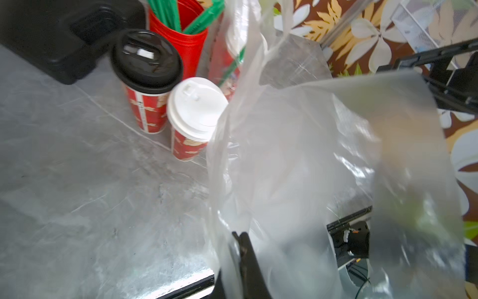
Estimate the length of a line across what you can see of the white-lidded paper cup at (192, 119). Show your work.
True size ≈ 6.6 cm
Edge pixels: (167, 106), (214, 130)
Size in the image = √((214 − 167)² + (130 − 106)²) = 53 px
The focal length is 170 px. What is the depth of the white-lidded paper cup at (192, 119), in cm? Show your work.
Depth = focal length × true size ÷ size in the image = 170 × 6.6 ÷ 53 = 21.2 cm
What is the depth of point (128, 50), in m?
0.205
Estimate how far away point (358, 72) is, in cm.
72.8
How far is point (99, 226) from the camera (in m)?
0.282
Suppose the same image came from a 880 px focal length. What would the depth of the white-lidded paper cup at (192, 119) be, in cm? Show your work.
Depth = focal length × true size ÷ size in the image = 880 × 6.6 ÷ 53 = 109.6 cm
